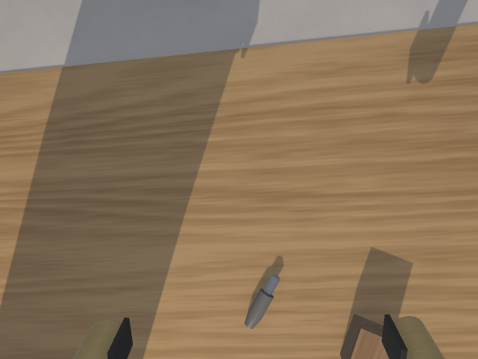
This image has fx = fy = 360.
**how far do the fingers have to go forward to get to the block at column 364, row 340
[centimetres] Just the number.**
3.5

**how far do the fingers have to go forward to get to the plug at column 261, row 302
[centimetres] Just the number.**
5.9

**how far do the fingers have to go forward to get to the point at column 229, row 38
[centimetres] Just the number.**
13.4

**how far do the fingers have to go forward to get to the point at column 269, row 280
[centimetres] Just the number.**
6.6

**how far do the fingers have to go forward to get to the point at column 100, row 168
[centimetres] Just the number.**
11.0

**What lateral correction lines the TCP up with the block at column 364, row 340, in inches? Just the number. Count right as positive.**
2.1

